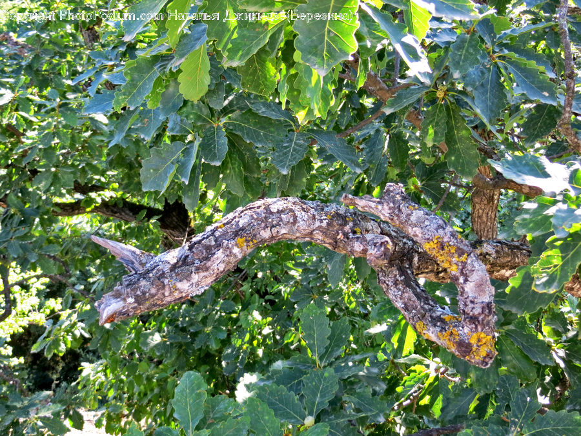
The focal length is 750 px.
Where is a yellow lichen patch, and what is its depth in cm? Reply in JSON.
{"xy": [444, 254], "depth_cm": 101.9}
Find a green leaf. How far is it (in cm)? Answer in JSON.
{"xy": [534, 172], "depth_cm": 92.0}
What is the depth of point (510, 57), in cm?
110.7
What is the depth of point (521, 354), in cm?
113.1
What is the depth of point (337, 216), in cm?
104.7
